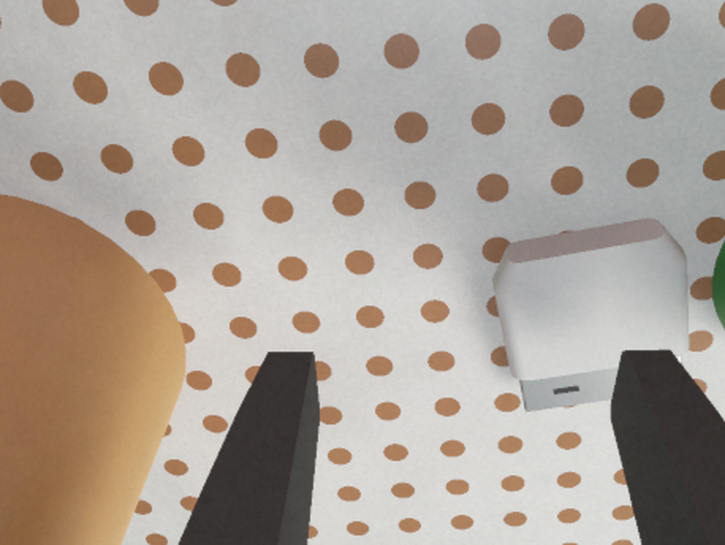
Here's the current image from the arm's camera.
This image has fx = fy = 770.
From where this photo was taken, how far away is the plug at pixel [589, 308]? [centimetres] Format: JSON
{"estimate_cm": 13.5}

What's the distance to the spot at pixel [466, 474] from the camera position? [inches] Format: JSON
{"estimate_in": 6.9}

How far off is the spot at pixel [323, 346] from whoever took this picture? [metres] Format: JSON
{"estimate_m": 0.156}

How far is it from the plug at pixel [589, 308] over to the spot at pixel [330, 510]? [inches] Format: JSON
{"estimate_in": 3.4}

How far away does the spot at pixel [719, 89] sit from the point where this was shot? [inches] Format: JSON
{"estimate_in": 4.7}

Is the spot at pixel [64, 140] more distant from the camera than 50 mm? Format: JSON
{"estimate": true}

